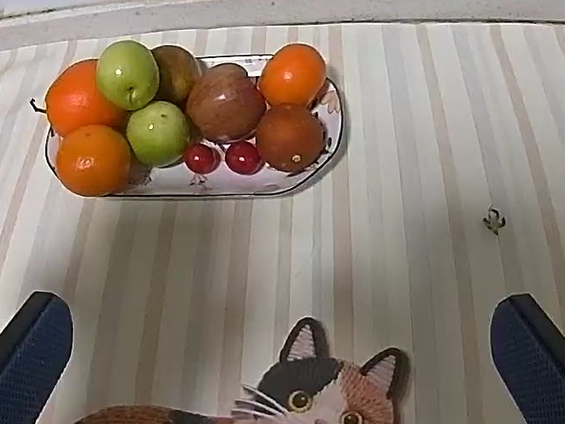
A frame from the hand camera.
Query: When the oval floral plate seen at [176, 179] is dragged toward the photo's centre, which side of it trails, left or right?
Result: left
Query: If a printed copy of the photo were rotated by 180 degrees twice, where would the oval floral plate seen at [176, 179] be, right or left?
Result: left
